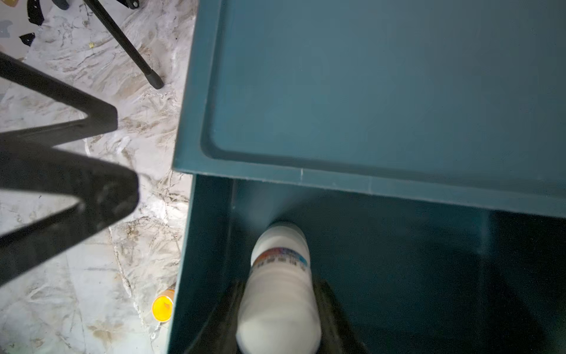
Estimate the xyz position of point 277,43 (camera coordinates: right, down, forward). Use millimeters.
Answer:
(0, -52, 83)

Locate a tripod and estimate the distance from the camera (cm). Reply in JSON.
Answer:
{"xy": [128, 45], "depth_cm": 27.3}

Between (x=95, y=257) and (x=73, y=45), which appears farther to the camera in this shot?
(x=73, y=45)

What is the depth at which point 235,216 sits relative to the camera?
0.143 m

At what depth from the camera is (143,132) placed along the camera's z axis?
1.075 ft

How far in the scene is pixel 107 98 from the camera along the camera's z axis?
339 millimetres

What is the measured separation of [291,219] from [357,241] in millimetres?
48

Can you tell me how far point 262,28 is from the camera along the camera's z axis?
0.084 metres

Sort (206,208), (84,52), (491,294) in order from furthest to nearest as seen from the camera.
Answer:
1. (84,52)
2. (491,294)
3. (206,208)

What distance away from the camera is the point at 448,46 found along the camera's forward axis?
7.9cm

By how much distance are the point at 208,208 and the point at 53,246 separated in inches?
2.40

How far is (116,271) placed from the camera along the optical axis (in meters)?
0.309

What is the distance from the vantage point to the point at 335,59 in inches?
3.23

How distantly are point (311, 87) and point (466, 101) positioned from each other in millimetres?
60

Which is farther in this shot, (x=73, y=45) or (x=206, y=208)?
(x=73, y=45)

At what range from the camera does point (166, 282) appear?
0.989 feet

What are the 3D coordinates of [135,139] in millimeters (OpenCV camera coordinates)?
(-237, -56, 328)

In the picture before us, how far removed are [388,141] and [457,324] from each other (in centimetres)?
13.7

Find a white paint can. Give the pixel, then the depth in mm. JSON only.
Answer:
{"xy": [280, 275], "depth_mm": 81}
